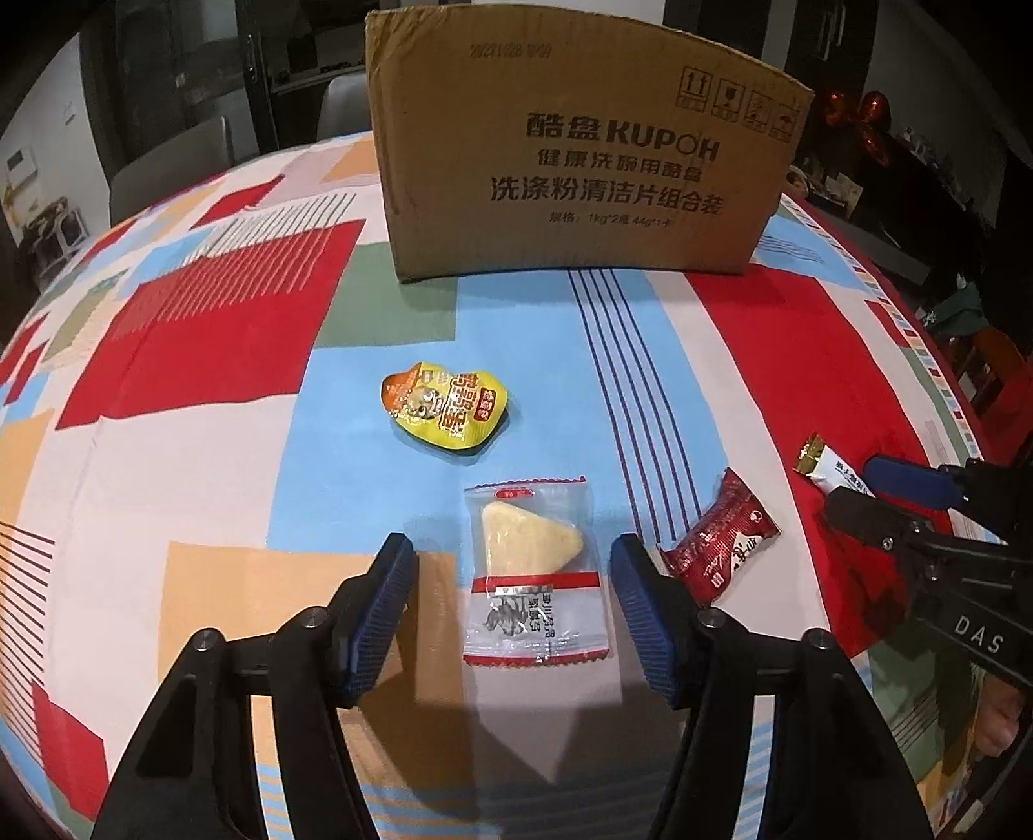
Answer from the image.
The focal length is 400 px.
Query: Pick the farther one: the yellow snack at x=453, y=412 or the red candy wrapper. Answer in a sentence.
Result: In terms of distance to the camera, between the yellow snack at x=453, y=412 and the red candy wrapper the larger belongs to the yellow snack.
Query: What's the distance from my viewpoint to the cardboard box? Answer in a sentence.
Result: The cardboard box lies at roughly 14.0 cm from the camera.
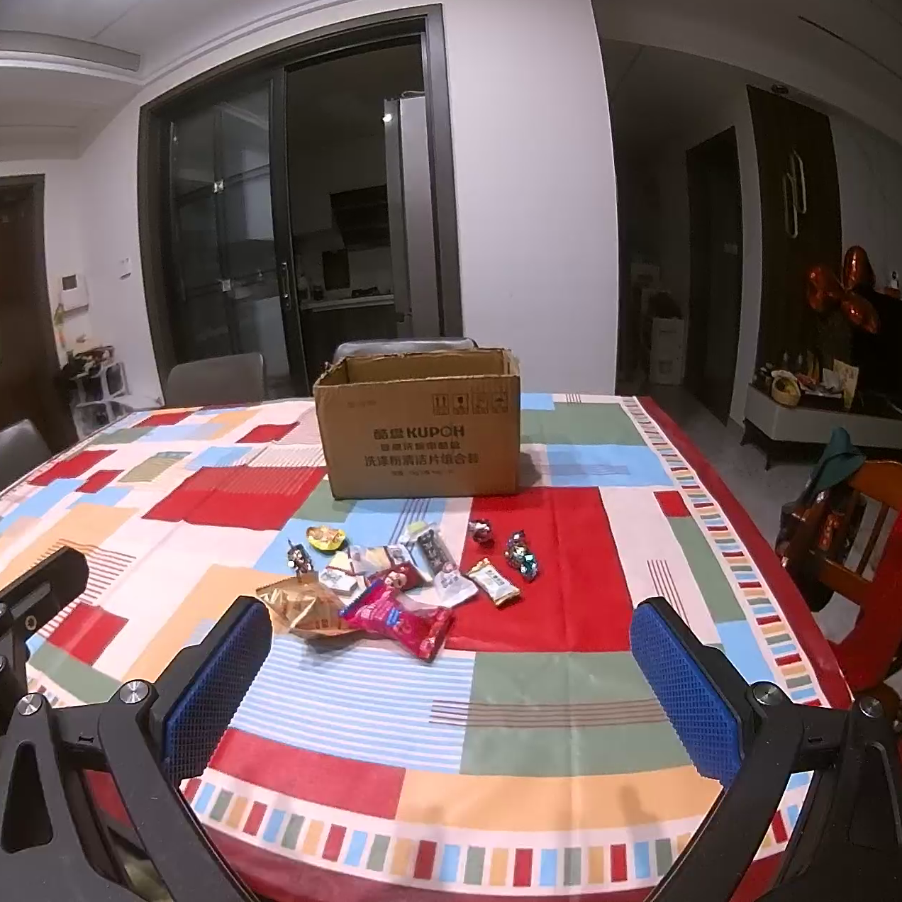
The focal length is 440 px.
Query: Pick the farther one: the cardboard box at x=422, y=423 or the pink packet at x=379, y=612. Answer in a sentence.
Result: In terms of distance to the camera, between the cardboard box at x=422, y=423 and the pink packet at x=379, y=612 the larger belongs to the cardboard box.
